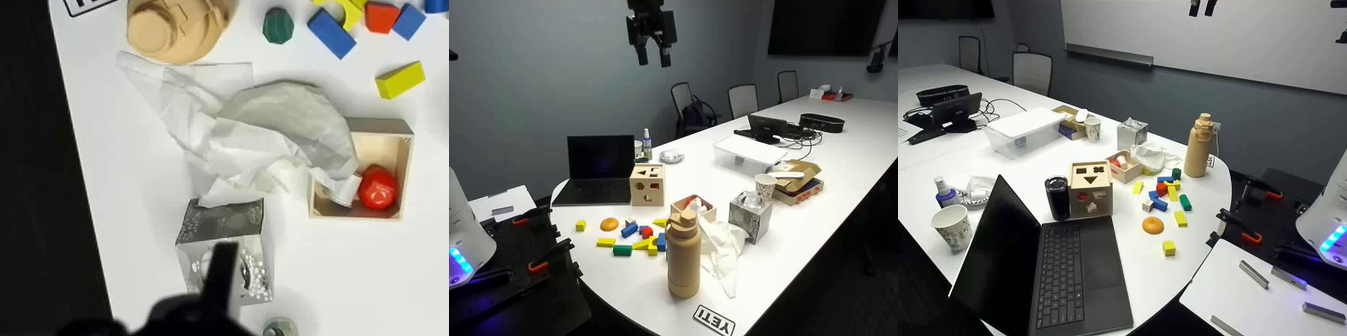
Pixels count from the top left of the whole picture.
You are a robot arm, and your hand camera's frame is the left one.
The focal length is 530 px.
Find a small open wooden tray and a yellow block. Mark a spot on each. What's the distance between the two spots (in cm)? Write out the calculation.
Small open wooden tray: pixel (403, 157), depth: about 72.4 cm
Yellow block: pixel (401, 80), depth: about 70.6 cm
Gap across the image: about 10.2 cm
Depth gap = 72.4 - 70.6 = 1.8 cm
Straight-line distance = sqrt(gap across the image^2 + depth gap^2) = sqrt(10.2^2 + 1.8^2) = 10.4 cm
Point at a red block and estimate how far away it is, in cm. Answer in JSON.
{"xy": [381, 17], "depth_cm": 65.1}
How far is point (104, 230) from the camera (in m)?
0.826
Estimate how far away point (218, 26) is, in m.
0.490
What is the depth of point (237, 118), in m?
0.683
